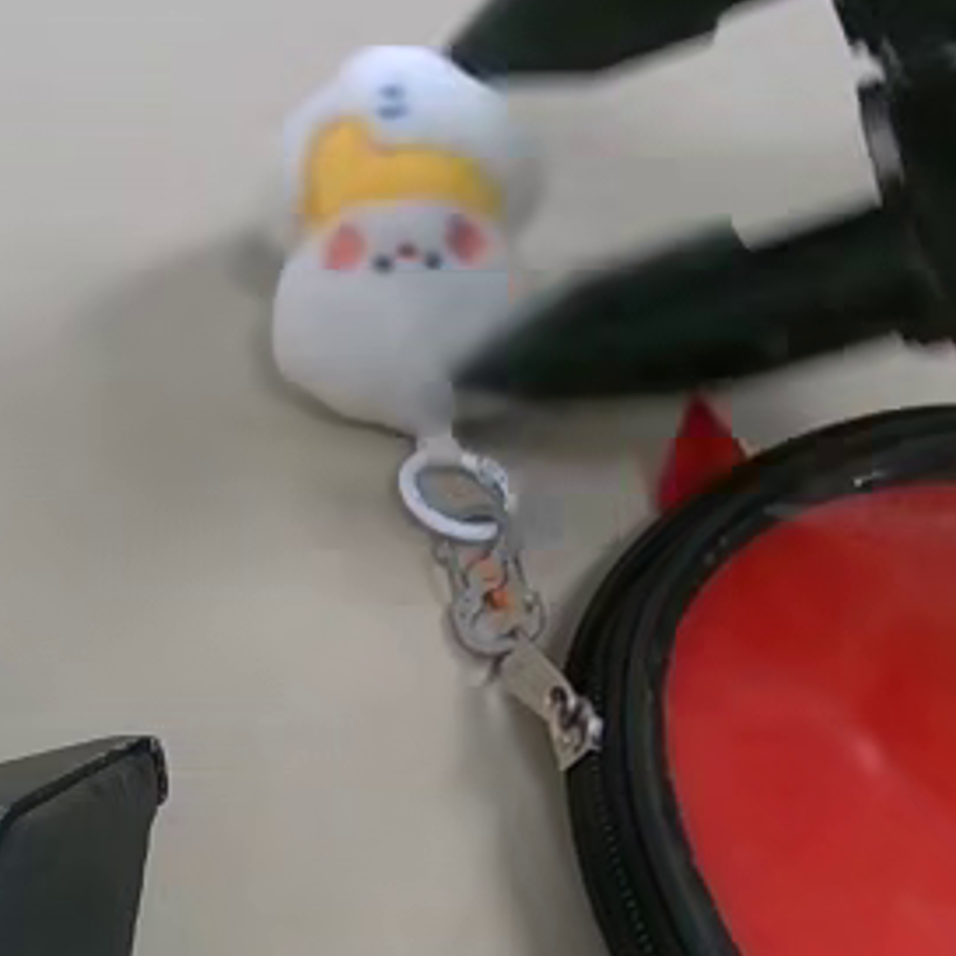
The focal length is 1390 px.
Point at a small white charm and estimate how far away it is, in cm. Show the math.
Position in the image: (383, 229)
Endpoints: (389, 428), (420, 47)
Apparent size = sqrt((420 - 389)**2 + (428 - 47)**2) = 382 px
True size ~ 7.3 cm
Distance from the camera = focal length * true size / apparent size = 1390 * 7.3 / 382 = 26.6 cm
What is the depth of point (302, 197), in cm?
25.5
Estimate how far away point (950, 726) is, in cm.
22.0
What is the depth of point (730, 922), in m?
0.19
